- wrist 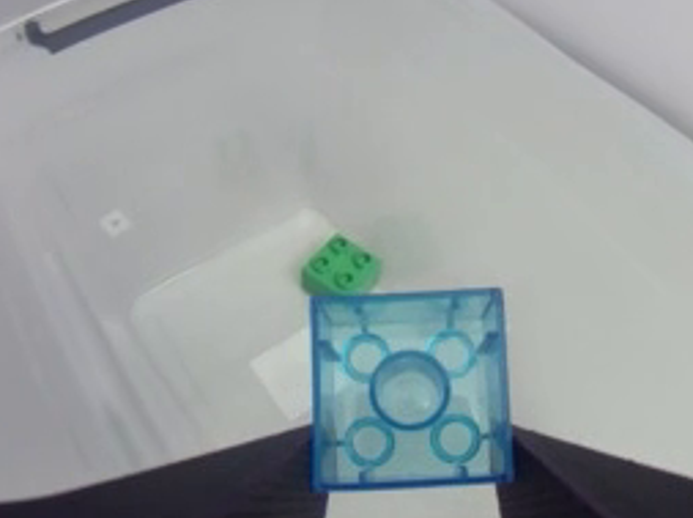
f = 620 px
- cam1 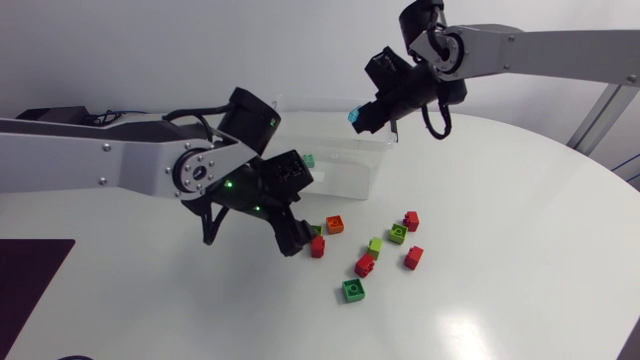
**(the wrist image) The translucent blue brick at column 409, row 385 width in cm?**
3.2 centimeters

